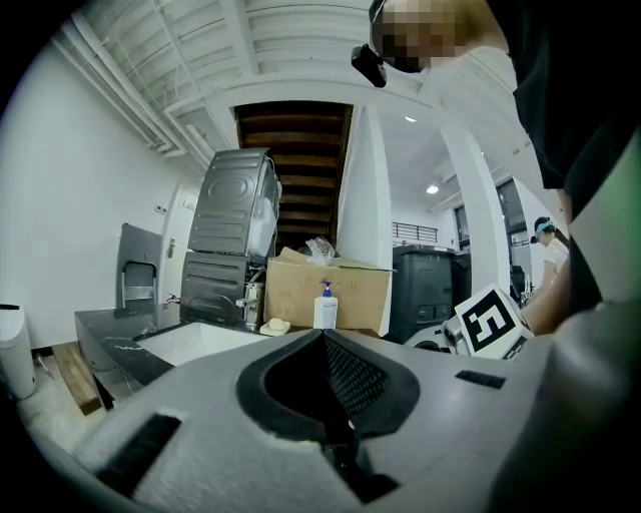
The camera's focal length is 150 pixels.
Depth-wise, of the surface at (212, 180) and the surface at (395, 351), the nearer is the surface at (395, 351).
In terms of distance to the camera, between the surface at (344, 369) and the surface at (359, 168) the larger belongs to the surface at (359, 168).
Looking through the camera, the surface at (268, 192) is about 117.4 centimeters away.
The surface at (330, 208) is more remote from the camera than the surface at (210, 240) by 140.7 centimeters.
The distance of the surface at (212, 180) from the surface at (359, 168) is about 135.8 centimeters.
